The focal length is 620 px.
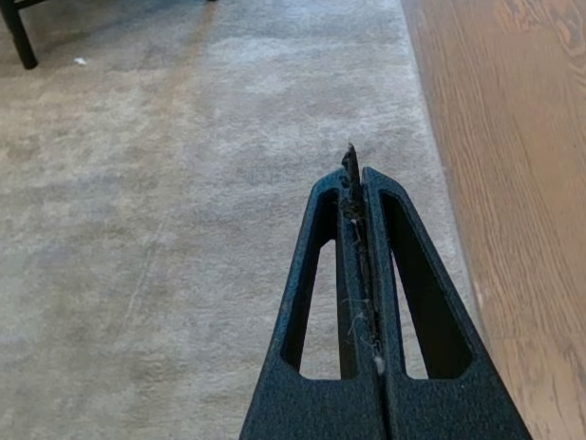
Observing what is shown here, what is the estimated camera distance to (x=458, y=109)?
3.416 feet

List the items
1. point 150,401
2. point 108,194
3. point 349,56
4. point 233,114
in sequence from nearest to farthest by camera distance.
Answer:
point 150,401 < point 108,194 < point 233,114 < point 349,56

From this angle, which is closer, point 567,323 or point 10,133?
point 567,323

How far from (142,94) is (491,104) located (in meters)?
0.62

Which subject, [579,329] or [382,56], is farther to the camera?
[382,56]

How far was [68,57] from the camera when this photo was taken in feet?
4.00

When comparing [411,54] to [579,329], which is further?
[411,54]

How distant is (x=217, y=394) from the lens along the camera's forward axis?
30.37 inches

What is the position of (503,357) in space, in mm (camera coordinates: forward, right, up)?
(771, 265, -175)

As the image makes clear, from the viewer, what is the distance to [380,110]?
3.438 feet

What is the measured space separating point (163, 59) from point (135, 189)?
327mm

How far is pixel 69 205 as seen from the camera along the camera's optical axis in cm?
98.4

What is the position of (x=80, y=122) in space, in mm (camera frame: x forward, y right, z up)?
(1100, -382, 174)

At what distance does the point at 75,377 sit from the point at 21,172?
1.340 ft

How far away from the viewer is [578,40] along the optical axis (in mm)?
1123

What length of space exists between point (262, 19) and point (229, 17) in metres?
0.07

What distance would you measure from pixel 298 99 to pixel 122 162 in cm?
32.1

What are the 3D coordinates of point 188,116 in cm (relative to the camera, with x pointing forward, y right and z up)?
(108.1, -18.6, 18.1)

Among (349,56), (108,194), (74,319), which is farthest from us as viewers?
(349,56)

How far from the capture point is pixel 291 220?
92.4 cm

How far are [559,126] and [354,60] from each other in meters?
0.38

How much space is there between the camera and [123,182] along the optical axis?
3.286ft

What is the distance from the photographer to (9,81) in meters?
1.19
